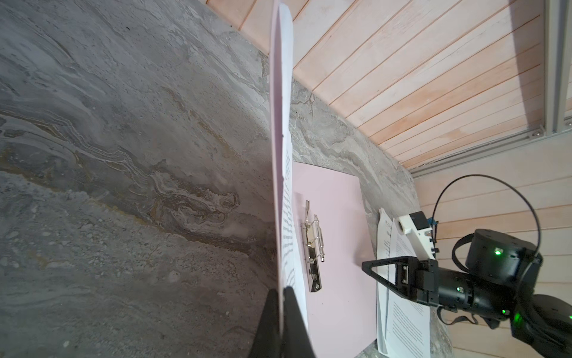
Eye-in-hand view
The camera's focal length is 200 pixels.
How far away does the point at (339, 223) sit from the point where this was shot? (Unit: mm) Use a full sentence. Relative to the camera, the point at (339, 223) sits at a depth of 401 mm.
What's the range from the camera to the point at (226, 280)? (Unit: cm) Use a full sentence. Looking through the camera, the point at (226, 280) is about 23.0 cm away.
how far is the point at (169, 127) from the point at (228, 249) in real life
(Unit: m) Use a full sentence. As the crow flies, the point at (228, 249) to the point at (169, 127) is 0.151 m.
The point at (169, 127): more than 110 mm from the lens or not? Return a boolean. True
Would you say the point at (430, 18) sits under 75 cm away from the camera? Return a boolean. True
